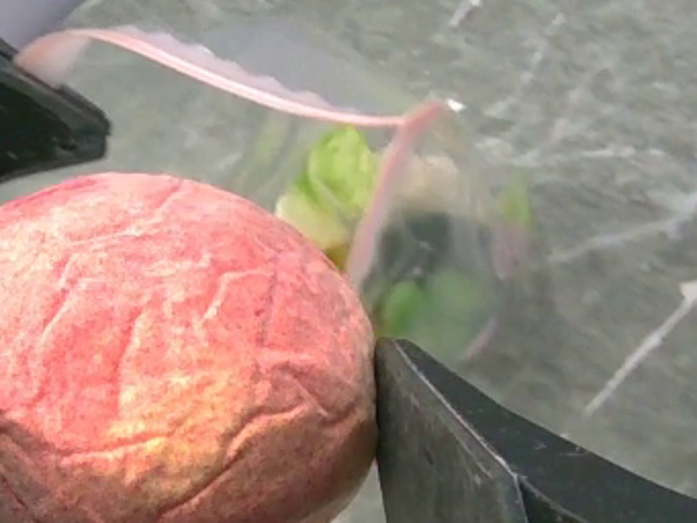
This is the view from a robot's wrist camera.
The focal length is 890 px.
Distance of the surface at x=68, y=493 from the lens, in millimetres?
Somewhere near 114 millimetres.

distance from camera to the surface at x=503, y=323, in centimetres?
Maybe 49.5 centimetres.

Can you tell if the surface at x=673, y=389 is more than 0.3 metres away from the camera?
Yes

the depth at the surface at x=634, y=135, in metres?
0.528 metres, roughly.

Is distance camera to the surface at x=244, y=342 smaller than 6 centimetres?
No

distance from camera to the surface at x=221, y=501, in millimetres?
That's 119 millimetres.

